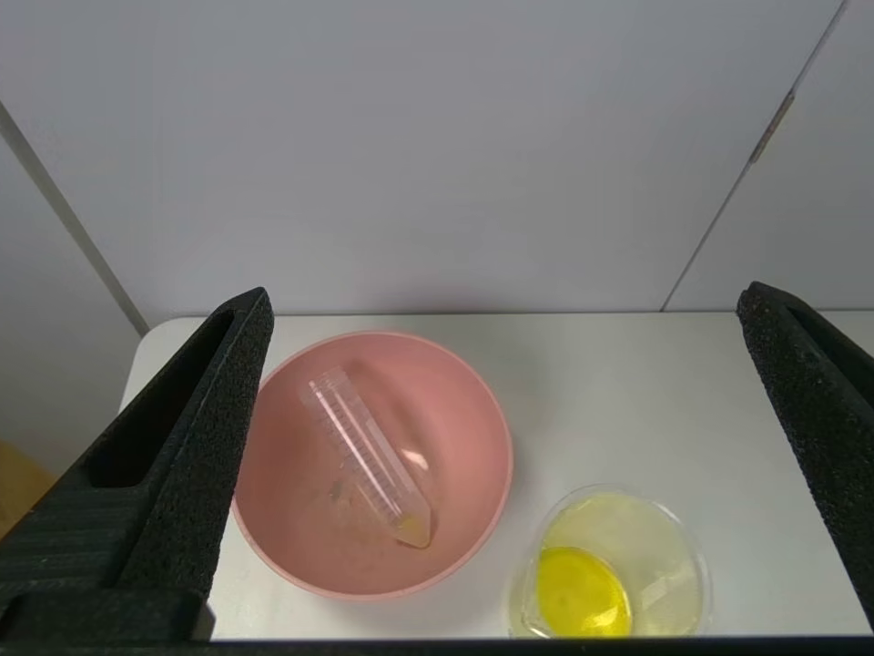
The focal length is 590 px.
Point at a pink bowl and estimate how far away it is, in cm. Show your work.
Location: (320, 543)
Edge pixels: (346, 598), (408, 334)
Size in pixels = √((408 − 346)² + (598 − 334)²) = 271 px
True size ≈ 14.8 cm
Distance from the camera = focal length × true size ÷ size in pixels = 590 × 14.8 ÷ 271 = 32.2 cm
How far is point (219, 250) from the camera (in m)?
0.375
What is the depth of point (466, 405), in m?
0.354
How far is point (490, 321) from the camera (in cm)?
45.8
